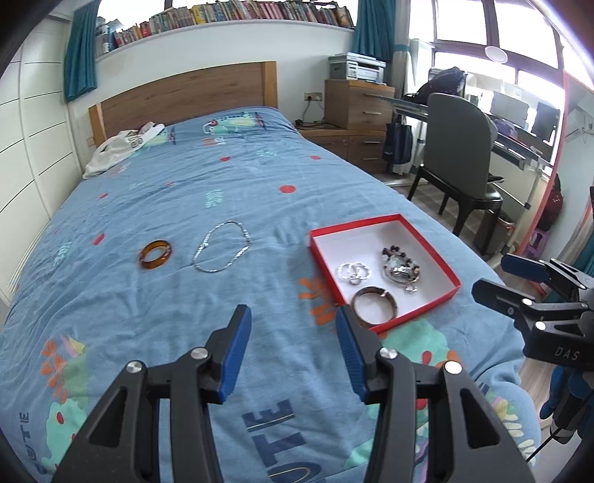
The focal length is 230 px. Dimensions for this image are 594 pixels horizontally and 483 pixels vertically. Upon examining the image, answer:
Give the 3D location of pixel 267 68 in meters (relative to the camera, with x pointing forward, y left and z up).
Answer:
(1.361, 0.210, 1.414)

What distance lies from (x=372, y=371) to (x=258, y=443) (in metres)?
0.23

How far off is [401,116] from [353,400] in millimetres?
2007

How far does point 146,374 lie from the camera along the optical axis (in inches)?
2.42

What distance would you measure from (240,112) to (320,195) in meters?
1.13

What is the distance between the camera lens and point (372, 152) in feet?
5.88

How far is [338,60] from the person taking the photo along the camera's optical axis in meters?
1.37

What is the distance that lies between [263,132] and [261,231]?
3.184 feet

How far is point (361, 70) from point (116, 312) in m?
2.08

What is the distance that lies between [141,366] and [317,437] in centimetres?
23.1

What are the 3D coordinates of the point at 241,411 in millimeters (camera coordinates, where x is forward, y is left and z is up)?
(214, 62, -190)

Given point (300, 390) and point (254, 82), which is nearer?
point (300, 390)

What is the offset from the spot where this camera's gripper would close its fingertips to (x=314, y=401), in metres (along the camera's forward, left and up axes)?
(0.095, -0.024, -0.144)

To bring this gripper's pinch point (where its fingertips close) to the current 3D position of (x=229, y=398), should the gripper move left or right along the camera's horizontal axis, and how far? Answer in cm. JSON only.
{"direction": "left", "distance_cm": 7.7}

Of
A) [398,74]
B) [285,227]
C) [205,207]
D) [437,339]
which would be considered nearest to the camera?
[437,339]

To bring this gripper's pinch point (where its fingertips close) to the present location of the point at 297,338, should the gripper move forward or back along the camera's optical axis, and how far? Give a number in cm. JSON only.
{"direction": "forward", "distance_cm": 15.7}

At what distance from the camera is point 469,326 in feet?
0.87

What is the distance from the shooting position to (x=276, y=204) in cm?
54.4

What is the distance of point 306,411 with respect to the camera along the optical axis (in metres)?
0.22

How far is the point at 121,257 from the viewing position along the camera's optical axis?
1.300 ft

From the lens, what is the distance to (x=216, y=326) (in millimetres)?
299

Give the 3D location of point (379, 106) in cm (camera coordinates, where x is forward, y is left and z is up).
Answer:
(152.7, -71.5, 118.9)

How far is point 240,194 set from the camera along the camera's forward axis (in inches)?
23.33

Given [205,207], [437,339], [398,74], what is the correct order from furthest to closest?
[398,74] > [205,207] > [437,339]

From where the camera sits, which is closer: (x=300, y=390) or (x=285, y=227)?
(x=300, y=390)

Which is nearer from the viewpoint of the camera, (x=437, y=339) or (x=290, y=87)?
(x=437, y=339)

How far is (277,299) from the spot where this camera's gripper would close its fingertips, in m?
0.21
